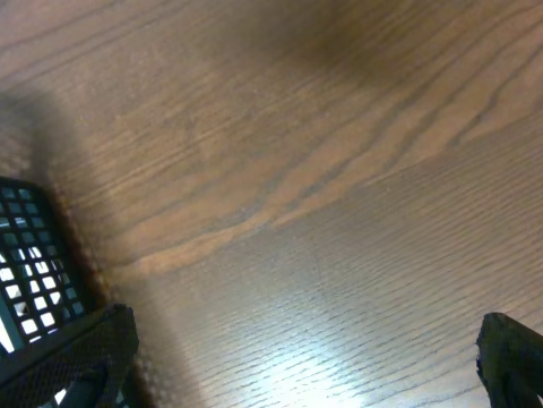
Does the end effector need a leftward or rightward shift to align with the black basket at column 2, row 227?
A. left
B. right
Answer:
A
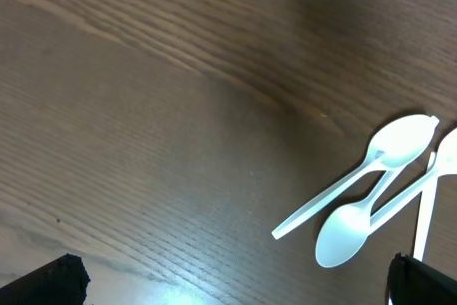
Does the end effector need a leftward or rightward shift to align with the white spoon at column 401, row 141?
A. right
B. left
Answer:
A
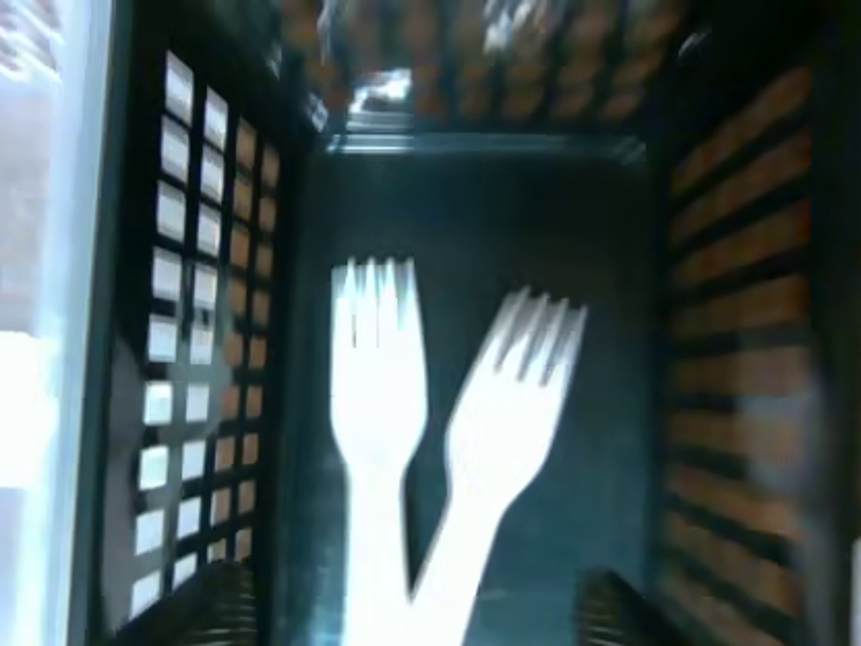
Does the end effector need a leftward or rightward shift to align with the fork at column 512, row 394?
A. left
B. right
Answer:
B
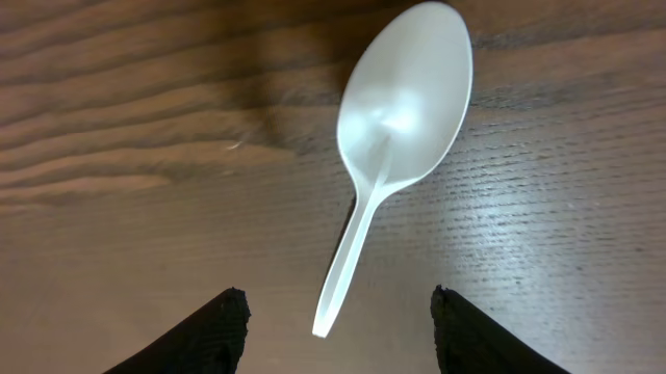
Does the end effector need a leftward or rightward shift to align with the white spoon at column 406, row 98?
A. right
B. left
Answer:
A
